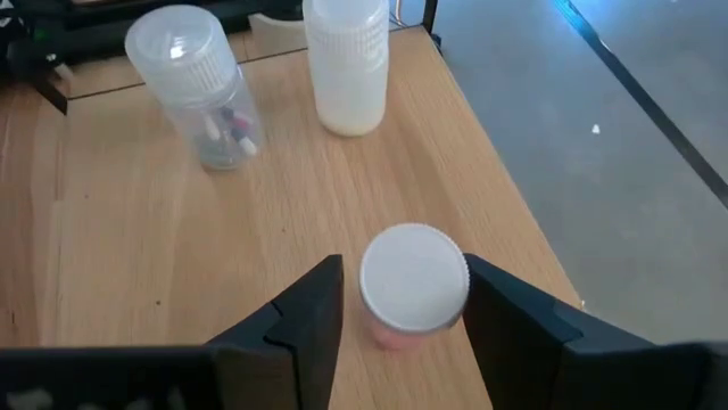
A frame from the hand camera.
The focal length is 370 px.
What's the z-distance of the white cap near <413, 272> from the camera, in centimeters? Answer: 8.6 cm
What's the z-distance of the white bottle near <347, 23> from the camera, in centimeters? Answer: 13.0 cm
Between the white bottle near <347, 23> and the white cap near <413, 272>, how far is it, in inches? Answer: 3.7 in
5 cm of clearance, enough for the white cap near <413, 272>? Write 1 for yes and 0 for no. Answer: 1
